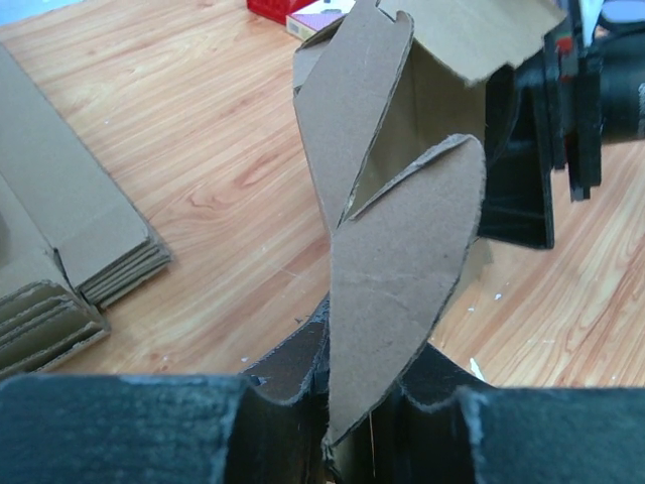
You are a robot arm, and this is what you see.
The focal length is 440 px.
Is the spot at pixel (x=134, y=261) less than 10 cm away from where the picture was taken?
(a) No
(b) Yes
a

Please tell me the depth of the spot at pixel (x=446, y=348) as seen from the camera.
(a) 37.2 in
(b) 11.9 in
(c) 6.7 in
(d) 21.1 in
b

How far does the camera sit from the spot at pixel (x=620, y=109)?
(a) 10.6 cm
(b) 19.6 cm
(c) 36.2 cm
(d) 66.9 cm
b

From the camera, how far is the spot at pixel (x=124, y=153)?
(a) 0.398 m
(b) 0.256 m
a

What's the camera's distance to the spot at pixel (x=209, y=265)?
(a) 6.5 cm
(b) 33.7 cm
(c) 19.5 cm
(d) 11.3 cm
b

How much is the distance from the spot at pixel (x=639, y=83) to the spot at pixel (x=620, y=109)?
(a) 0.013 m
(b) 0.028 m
a

